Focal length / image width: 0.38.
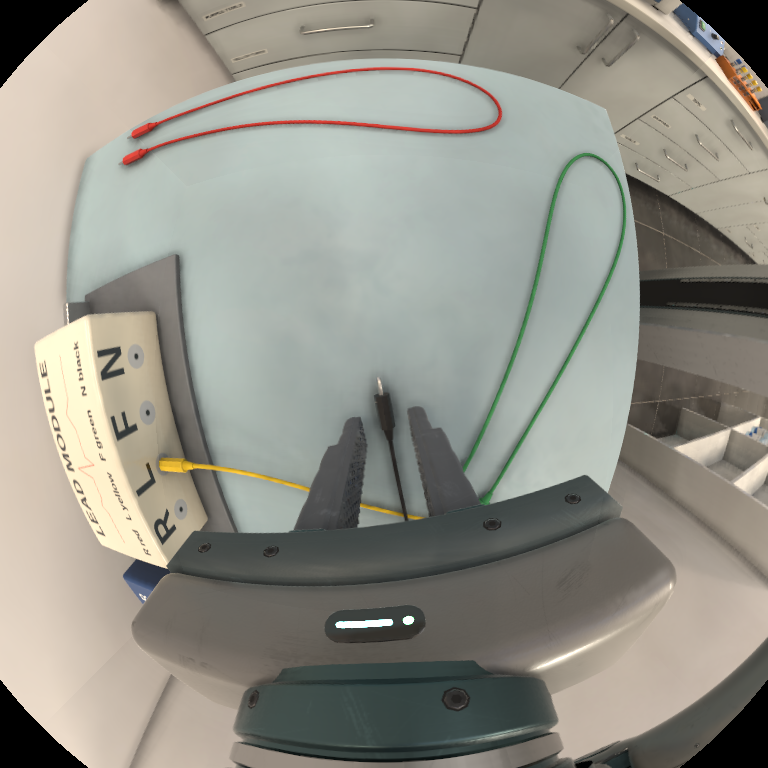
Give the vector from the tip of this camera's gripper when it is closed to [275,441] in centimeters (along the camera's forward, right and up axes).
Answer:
(3.4, -9.7, -1.9)

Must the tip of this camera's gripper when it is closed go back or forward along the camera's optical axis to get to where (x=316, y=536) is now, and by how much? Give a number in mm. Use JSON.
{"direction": "back", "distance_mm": 135}

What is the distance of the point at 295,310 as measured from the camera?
215 mm

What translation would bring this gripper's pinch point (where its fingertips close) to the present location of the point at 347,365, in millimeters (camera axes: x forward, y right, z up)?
(19, -30, 45)

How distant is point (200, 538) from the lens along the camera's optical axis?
0.071 metres

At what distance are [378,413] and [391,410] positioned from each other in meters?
0.010

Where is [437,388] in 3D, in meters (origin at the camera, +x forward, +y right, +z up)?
(0.230, 0.043, -0.004)

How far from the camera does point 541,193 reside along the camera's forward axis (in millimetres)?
191

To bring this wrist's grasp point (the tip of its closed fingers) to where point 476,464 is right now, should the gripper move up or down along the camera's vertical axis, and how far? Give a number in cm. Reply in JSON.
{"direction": "down", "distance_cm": 4.1}

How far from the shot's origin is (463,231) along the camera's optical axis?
20.2 centimetres

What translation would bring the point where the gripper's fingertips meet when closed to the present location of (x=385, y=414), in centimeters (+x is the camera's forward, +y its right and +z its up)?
(1.6, -0.1, 0.8)

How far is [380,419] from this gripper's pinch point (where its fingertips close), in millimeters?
19

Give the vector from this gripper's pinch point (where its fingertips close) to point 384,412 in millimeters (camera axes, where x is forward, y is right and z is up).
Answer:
(15, -2, 9)

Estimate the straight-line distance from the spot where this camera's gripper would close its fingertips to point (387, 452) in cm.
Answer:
4.5

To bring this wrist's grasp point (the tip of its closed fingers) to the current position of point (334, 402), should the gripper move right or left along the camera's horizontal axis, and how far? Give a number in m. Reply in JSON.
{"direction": "left", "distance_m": 0.042}

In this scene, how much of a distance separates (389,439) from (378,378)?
0.050m

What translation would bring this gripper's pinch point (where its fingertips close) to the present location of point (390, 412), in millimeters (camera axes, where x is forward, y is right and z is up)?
(17, 3, 9)

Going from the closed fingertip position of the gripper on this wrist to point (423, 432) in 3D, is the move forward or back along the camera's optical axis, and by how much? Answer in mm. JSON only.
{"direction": "back", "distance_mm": 51}

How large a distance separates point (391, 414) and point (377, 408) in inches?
0.47

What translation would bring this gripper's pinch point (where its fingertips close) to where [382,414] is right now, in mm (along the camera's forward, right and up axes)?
(16, -3, 8)
